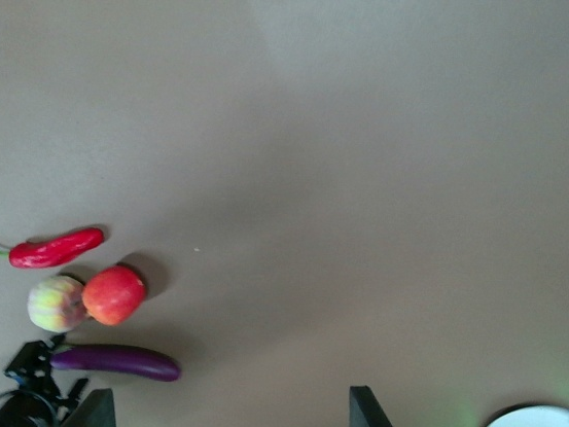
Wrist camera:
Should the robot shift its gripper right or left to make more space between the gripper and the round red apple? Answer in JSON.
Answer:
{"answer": "right"}
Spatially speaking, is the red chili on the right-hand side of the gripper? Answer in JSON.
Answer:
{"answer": false}
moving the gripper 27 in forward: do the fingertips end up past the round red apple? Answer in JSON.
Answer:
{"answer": true}
